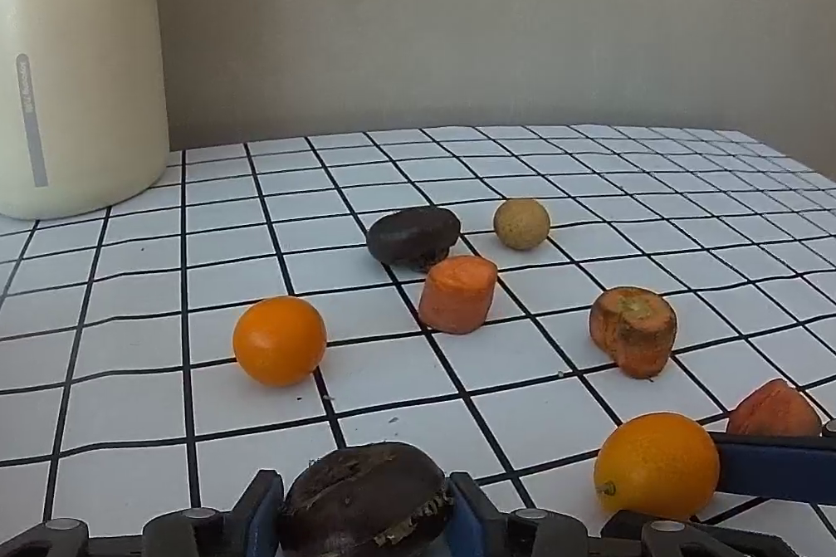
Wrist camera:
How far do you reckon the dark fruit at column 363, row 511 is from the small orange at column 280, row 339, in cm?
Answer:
9.0 cm
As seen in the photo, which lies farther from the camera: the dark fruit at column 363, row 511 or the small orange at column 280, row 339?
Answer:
the small orange
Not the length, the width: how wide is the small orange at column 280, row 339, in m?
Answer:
0.032 m
